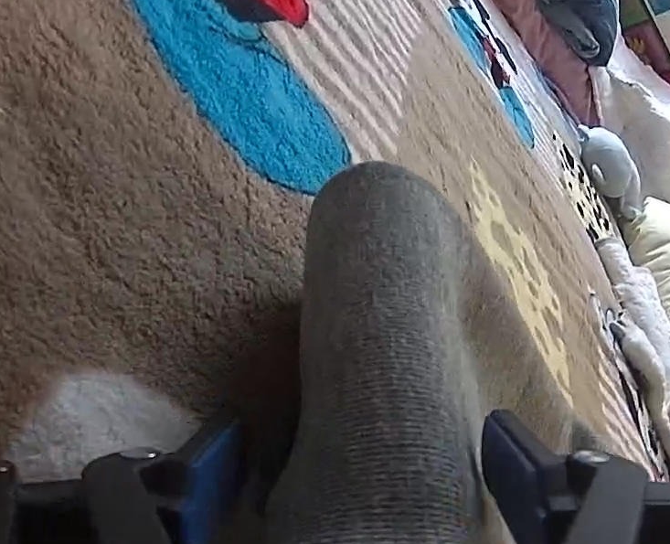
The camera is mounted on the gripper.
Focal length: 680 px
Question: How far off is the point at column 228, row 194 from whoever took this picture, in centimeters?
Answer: 20.1

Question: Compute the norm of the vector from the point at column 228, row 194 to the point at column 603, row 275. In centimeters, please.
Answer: 66.2

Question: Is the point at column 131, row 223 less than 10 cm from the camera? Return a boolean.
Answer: False

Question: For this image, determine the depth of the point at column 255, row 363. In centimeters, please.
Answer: 18.0

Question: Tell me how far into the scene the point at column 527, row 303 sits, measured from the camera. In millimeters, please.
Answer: 444

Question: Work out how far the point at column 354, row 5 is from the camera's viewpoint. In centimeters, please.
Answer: 38.8

